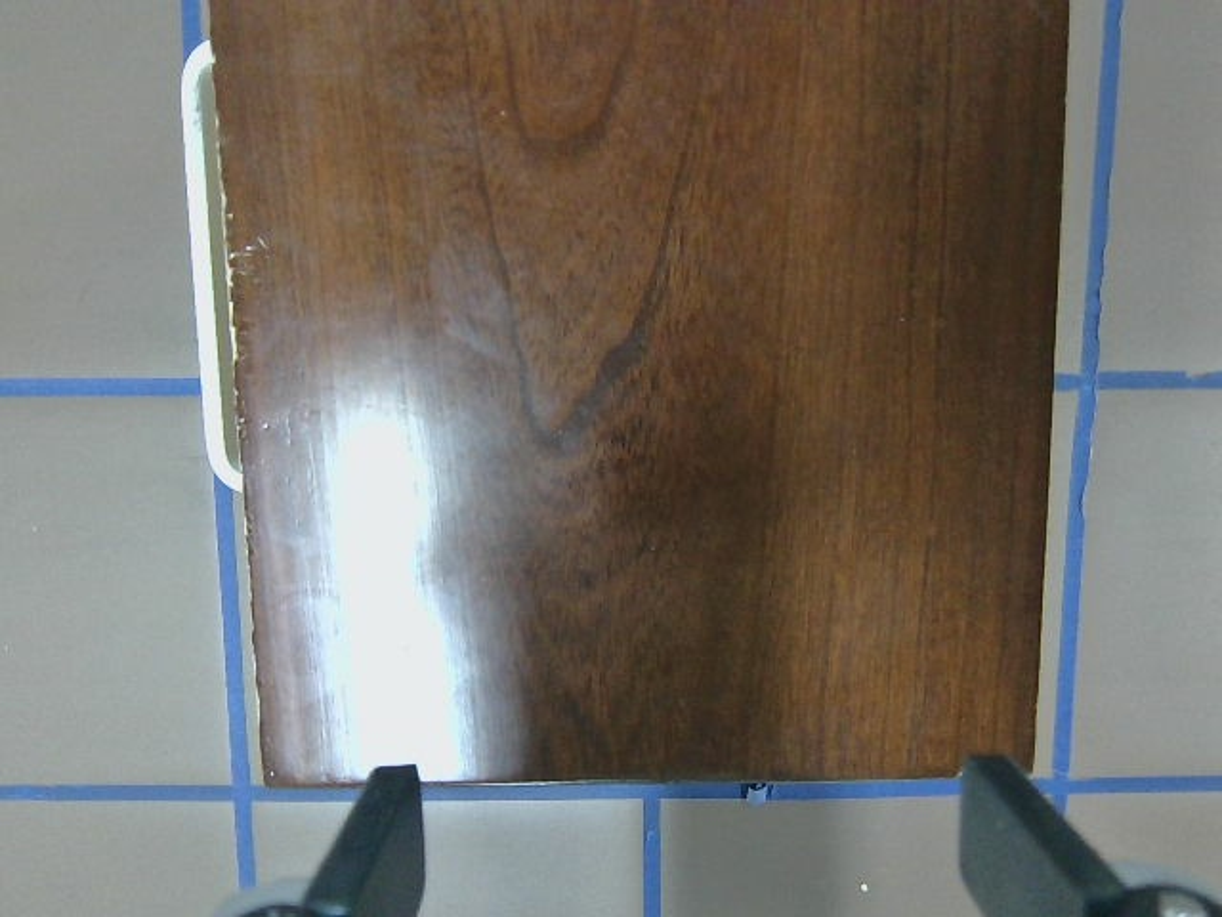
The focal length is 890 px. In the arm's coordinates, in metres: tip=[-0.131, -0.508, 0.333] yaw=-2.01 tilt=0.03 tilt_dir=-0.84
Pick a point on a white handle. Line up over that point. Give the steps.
White handle: pixel (197, 115)
Where the gripper would land: (653, 604)
Offset right in the image ≈ -0.160 m
Offset up in the image ≈ 0.171 m
Image right, in the arm's axes = (cos(yaw), sin(yaw)) = (cos(-2.01), sin(-2.01)) = (-0.425, -0.905)
Image up, in the arm's axes = (-sin(yaw), cos(yaw)) = (0.905, -0.425)
Move = offset right × image right + offset up × image up = -0.160 × (-0.425, -0.905) + 0.171 × (0.905, -0.425) = (0.223, 0.072) m
Target = tip + move = (-0.131, -0.508) + (0.223, 0.072) = (0.092, -0.436) m
Distance to move = √(0.223² + 0.072²) = 0.234 m
Lined up already (within 0.02 m)? 0.234 ≥ 0.02, so no
